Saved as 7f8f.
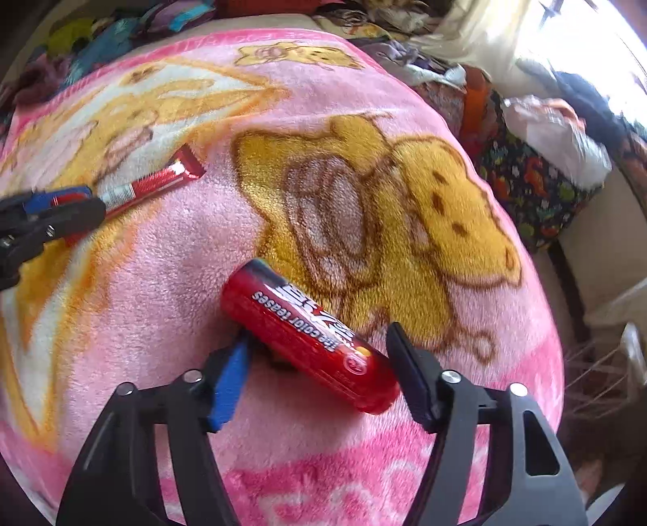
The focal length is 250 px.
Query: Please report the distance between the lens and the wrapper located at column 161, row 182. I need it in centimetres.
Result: 11.2 centimeters.
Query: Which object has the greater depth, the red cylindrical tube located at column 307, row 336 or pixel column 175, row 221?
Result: Pixel column 175, row 221.
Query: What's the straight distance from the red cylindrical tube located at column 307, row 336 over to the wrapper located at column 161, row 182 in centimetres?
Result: 11.4 centimeters.
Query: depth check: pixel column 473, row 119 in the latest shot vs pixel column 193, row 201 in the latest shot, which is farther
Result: Pixel column 473, row 119 in the latest shot.
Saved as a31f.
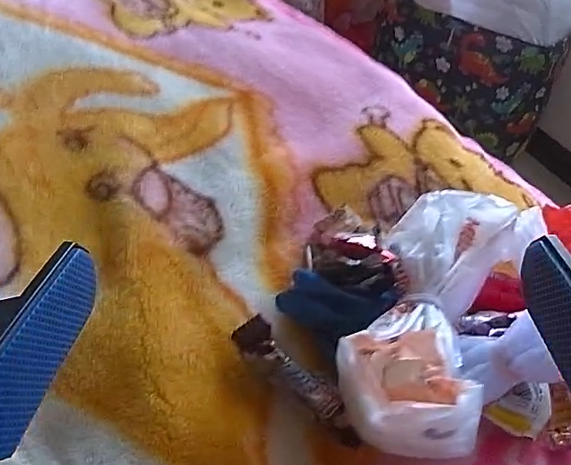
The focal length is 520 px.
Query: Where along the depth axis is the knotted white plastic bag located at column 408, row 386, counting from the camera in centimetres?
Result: 21.9 centimeters.
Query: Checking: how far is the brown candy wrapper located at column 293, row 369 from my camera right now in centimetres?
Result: 25.6 centimeters.
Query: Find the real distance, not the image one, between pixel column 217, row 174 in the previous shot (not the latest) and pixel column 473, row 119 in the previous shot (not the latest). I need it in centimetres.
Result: 145.6 centimeters.
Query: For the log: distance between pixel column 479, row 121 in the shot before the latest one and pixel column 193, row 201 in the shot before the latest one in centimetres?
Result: 151.7 centimeters.
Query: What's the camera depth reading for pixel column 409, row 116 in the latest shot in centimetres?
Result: 48.4 centimeters.
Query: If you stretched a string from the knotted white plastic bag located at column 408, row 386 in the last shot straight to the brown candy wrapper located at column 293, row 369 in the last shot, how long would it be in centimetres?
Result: 6.1 centimeters.
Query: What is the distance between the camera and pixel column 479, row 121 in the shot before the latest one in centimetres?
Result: 100.8 centimeters.
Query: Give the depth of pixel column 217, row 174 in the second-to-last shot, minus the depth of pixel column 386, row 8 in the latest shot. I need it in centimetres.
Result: -118.0 centimeters.
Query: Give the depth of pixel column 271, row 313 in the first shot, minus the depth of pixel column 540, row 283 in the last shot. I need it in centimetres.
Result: -2.2 centimeters.
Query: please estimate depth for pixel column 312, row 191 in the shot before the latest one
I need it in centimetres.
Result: 12.8 centimeters.
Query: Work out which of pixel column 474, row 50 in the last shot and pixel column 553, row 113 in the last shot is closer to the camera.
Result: Pixel column 474, row 50 in the last shot.
